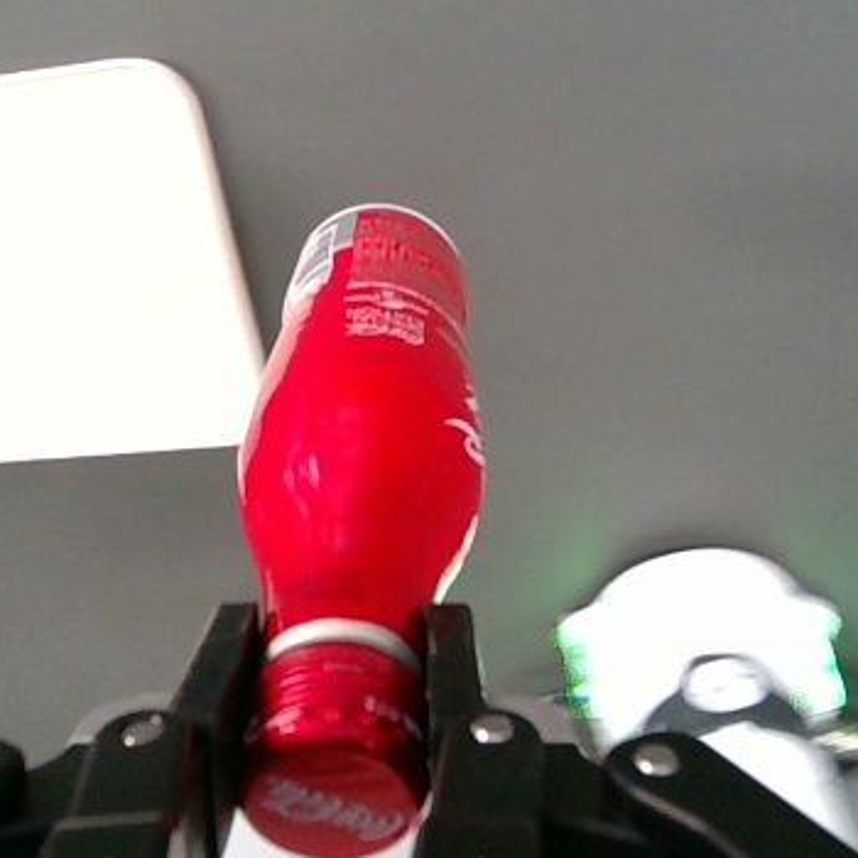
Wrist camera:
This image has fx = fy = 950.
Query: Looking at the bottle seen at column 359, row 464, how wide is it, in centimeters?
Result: approx. 4.0 cm
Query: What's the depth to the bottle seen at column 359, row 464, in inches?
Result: approx. 6.2 in
